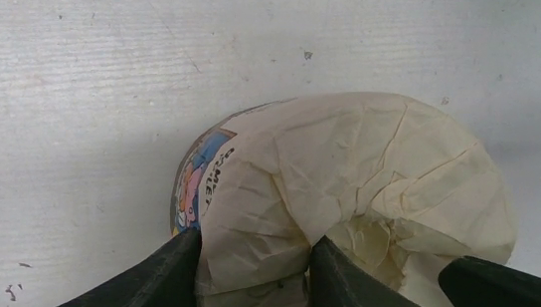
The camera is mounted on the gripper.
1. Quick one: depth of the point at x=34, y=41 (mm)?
209
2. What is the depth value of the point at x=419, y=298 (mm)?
142
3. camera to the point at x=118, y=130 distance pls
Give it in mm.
222
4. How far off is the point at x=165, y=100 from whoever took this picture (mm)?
227
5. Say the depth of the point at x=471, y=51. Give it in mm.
274
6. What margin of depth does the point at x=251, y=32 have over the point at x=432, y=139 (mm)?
97
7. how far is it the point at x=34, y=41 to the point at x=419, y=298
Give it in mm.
204
